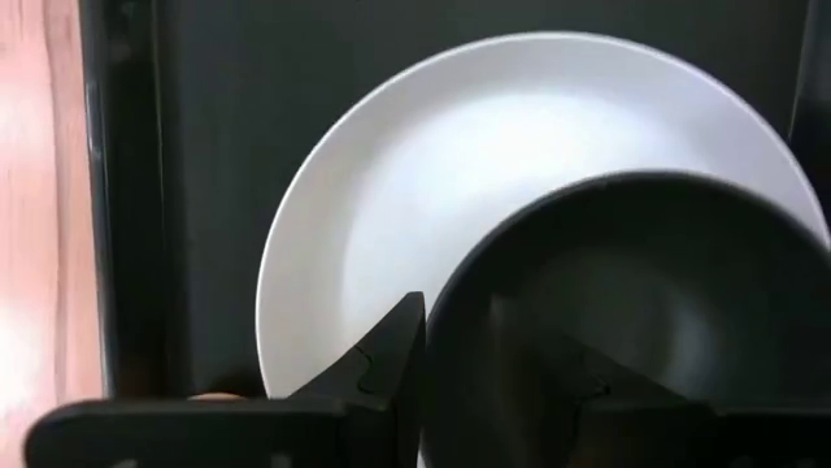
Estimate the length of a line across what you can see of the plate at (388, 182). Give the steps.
Actual size ≈ 23.8 cm
Edge pixels: (264, 250), (759, 115)
Size in pixels = sqrt((759 - 264)^2 + (250 - 115)^2) = 513 px
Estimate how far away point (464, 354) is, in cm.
17.0
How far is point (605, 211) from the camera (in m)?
0.17
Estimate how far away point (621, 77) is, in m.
0.20
